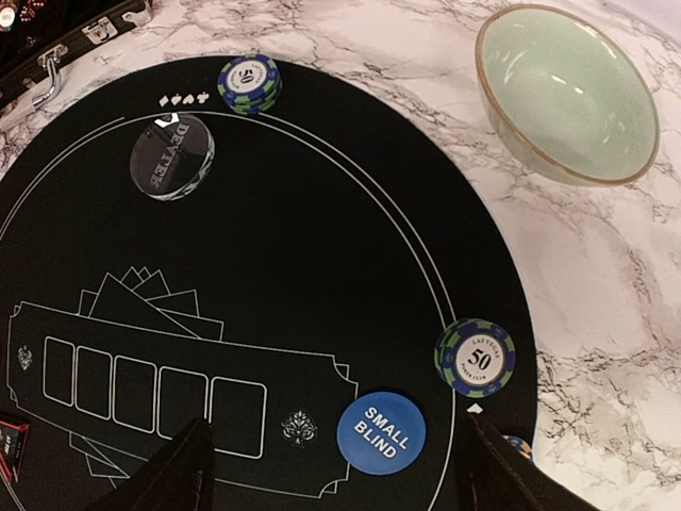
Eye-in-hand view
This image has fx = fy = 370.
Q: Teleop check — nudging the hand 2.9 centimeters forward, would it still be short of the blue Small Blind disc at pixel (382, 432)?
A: Yes
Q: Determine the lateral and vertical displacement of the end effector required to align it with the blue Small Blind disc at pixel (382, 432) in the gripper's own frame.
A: Right 0.027 meters, then down 0.078 meters
